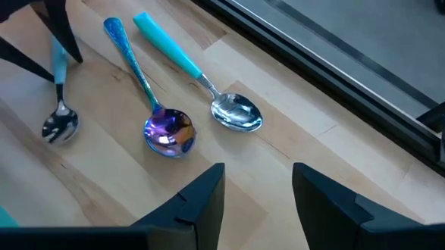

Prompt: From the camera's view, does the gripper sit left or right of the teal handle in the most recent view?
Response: right

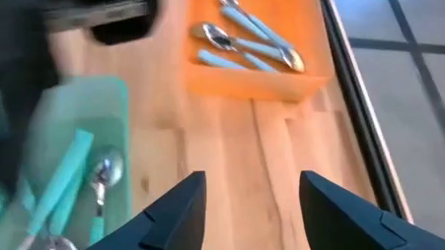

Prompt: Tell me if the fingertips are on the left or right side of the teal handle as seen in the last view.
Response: right

